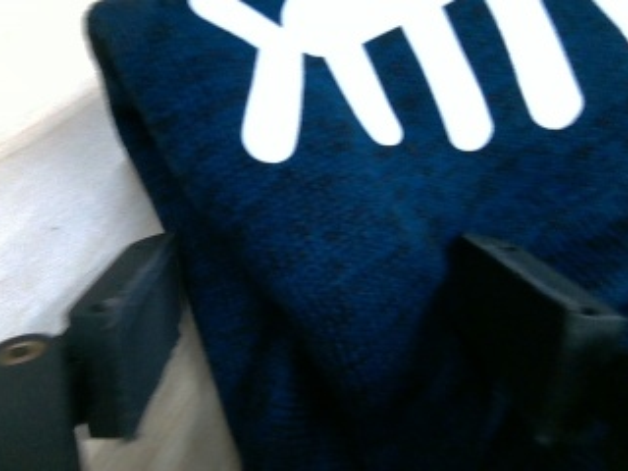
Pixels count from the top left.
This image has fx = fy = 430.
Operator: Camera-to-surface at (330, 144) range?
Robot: Estimated at 94 millimeters.
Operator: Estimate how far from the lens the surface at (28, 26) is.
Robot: It's 116 millimeters away.
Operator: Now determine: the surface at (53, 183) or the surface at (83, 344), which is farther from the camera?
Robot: The more distant is the surface at (53, 183).
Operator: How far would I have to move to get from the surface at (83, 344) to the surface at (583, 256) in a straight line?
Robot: ~110 millimeters
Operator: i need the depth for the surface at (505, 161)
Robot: 117 millimeters from the camera.
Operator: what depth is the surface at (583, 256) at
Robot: 107 millimeters.
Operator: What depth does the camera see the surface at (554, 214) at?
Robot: About 111 millimeters.
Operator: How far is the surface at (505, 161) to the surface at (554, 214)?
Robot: About 18 millimeters, straight-line.
